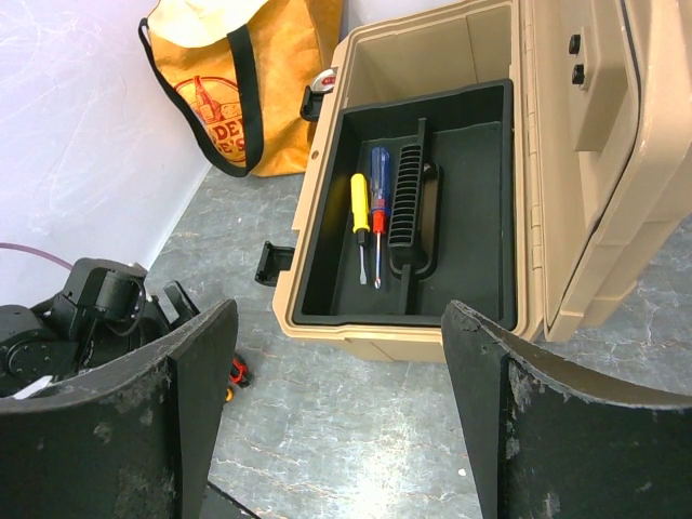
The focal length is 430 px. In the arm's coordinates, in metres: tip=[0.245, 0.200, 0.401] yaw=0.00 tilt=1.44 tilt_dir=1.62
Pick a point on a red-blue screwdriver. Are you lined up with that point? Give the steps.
Red-blue screwdriver: at (381, 181)
Spot straight below the gripper: (480, 447)
Gap right in the picture: about -0.045 m
Gap up in the picture: about 0.272 m
Picture right, in the arm's axes = (cos(yaw), sin(yaw)) = (cos(0.00), sin(0.00)) = (1.000, 0.000)
Picture up, in the arm's axes = (-sin(yaw), cos(yaw)) = (0.000, 1.000)
Move = gap right * picture right + gap up * picture up = -0.045 * (1.000, 0.000) + 0.272 * (0.000, 1.000) = (-0.045, 0.272) m
Goal = tip + move = (0.245, 0.200) + (-0.045, 0.272) = (0.200, 0.472) m
Distance to move = sqrt((-0.045)^2 + 0.272^2) = 0.276 m
Lined up (within 0.02 m)? 0.276 >= 0.02, so no
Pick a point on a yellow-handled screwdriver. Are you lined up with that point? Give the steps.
Yellow-handled screwdriver: at (359, 184)
Spot straight below the gripper: (480, 447)
Gap right in the picture: about -0.071 m
Gap up in the picture: about 0.275 m
Picture right, in the arm's axes = (cos(yaw), sin(yaw)) = (cos(0.00), sin(0.00)) = (1.000, 0.000)
Picture up, in the arm's axes = (-sin(yaw), cos(yaw)) = (0.000, 1.000)
Move = gap right * picture right + gap up * picture up = -0.071 * (1.000, 0.000) + 0.275 * (0.000, 1.000) = (-0.071, 0.275) m
Goal = tip + move = (0.245, 0.200) + (-0.071, 0.275) = (0.174, 0.475) m
Distance to move = sqrt((-0.071)^2 + 0.275^2) = 0.284 m
Lined up (within 0.02 m)? 0.284 >= 0.02, so no
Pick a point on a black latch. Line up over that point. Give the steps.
Black latch: at (277, 258)
Spot straight below the gripper: (480, 447)
Gap right in the picture: about -0.182 m
Gap up in the picture: about 0.204 m
Picture right, in the arm's axes = (cos(yaw), sin(yaw)) = (cos(0.00), sin(0.00)) = (1.000, 0.000)
Picture up, in the arm's axes = (-sin(yaw), cos(yaw)) = (0.000, 1.000)
Move = gap right * picture right + gap up * picture up = -0.182 * (1.000, 0.000) + 0.204 * (0.000, 1.000) = (-0.182, 0.204) m
Goal = tip + move = (0.245, 0.200) + (-0.182, 0.204) = (0.063, 0.404) m
Distance to move = sqrt((-0.182)^2 + 0.204^2) = 0.273 m
Lined up before moving (within 0.02 m)? 0.273 >= 0.02, so no
